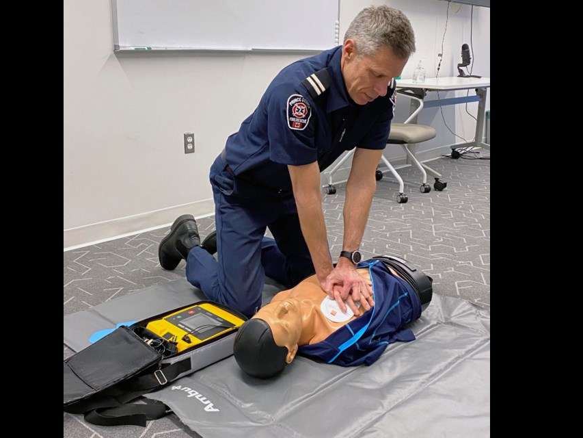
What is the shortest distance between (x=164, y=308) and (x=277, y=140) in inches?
34.5

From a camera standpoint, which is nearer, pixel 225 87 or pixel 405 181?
pixel 225 87

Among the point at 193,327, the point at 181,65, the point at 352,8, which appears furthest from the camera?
the point at 352,8

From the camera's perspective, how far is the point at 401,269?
204cm

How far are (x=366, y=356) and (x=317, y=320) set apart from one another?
0.62 feet

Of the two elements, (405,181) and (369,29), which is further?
(405,181)

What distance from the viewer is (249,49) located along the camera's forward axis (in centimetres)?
361

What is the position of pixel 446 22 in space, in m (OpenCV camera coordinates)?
(1.40, -1.78, 5.28)

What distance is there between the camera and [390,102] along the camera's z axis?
6.68 ft

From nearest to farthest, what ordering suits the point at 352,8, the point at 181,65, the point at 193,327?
the point at 193,327 < the point at 181,65 < the point at 352,8

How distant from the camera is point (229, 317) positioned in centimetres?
203

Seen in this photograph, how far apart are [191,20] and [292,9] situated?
876 millimetres

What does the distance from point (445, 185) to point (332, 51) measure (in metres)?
2.61

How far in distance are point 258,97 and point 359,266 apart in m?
2.03

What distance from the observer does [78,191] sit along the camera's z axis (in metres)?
3.00

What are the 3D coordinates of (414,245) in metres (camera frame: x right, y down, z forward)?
(0.64, 0.14, 3.04)

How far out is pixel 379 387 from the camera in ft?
5.63

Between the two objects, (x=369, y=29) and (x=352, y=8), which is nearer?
(x=369, y=29)

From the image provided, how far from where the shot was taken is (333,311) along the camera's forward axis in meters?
1.84

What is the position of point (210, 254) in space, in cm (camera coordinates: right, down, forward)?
(-37, 16, 263)

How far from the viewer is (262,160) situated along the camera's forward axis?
2057mm

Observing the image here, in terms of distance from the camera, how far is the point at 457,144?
5.86 metres

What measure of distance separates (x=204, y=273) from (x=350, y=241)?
2.13 ft
